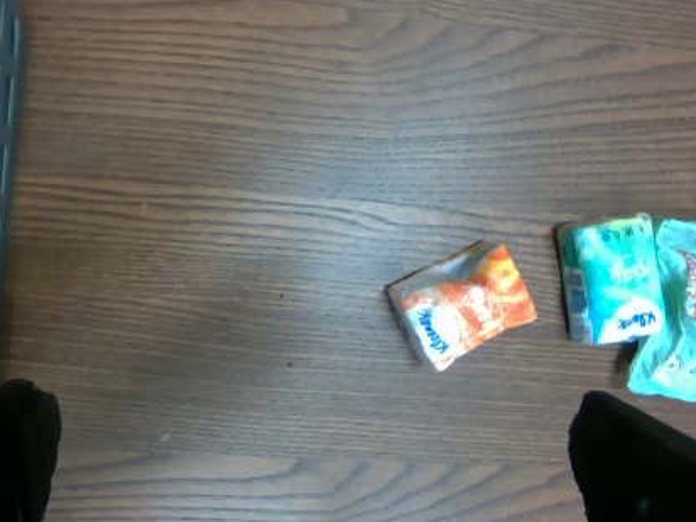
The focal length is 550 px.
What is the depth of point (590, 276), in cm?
33.4
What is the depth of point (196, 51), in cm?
33.9
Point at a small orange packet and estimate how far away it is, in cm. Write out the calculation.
Position in the image: (463, 299)
Endpoints: (404, 333), (521, 275)
Apparent span = sqrt((521 - 404)^2 + (333 - 275)^2) = 131 px
Physical span ≈ 7.7 cm
Distance = focal length * physical span / apparent span = 550 * 7.7 / 131 = 32.3 cm
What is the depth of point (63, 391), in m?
0.33
